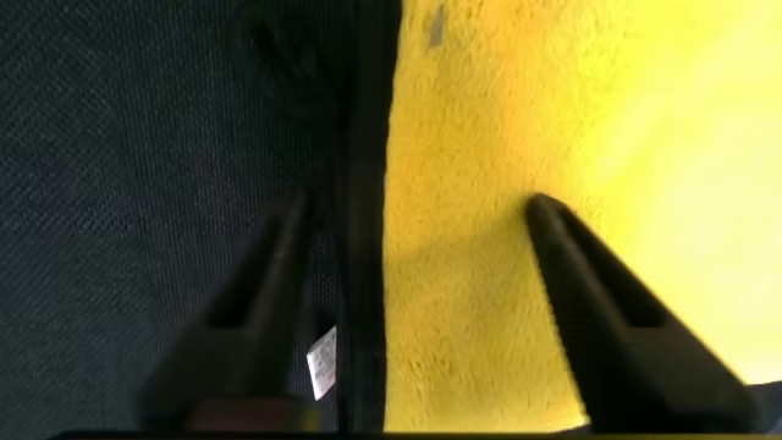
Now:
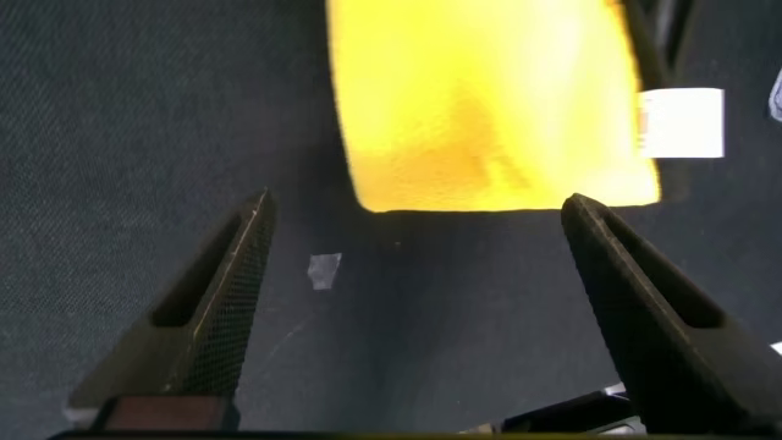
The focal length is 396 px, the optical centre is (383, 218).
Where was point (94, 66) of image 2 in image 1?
[207, 277]
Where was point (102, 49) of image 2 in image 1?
[219, 259]
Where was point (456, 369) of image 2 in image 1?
out of view
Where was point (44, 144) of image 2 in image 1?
[133, 363]
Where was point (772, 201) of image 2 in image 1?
out of view
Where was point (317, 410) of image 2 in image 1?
out of view
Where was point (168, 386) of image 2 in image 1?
on the gripper
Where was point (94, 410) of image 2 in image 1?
on the gripper
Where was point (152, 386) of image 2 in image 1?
on the gripper
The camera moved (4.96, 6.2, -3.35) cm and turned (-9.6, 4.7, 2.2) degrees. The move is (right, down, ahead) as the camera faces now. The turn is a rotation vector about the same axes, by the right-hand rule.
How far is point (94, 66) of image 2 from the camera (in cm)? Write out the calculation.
In image 1: (207, 277)
Lens distortion: small
With the camera's turn undone = (207, 277) rotated by (9.6, -4.7, -2.2) degrees = (170, 219)
Shift in y = 219 - 66 = 153 px
Pixels from centre = 219 - 218 = 1 px
Depth = (focal length * move down - pixels from centre * move ahead) / shift = (396 * 6.2 - 1 * (-3.35)) / 153 = (2455.2 - (-3.35)) / 153 = 2458.55 / 153 = 16.1 cm
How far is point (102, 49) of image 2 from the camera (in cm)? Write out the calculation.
In image 1: (219, 259)
Lens distortion: small
With the camera's turn undone = (219, 259) rotated by (9.6, -4.7, -2.2) degrees = (181, 200)
Shift in y = 200 - 49 = 151 px
Pixels from centre = 200 - 218 = -18 px
Depth = (focal length * move down - pixels from centre * move ahead) / shift = (396 * 6.2 - (-18) * (-3.35)) / 151 = (2455.2 - 60.3) / 151 = 2394.9 / 151 = 15.9 cm
